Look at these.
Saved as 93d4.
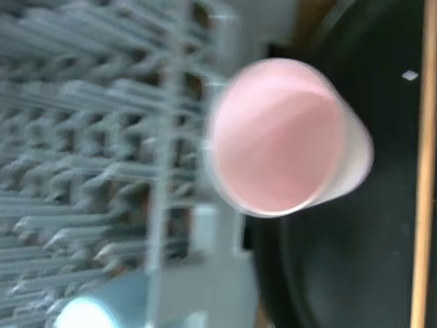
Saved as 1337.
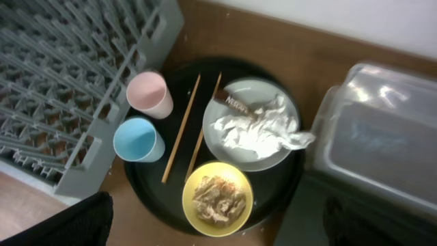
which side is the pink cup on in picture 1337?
Left.

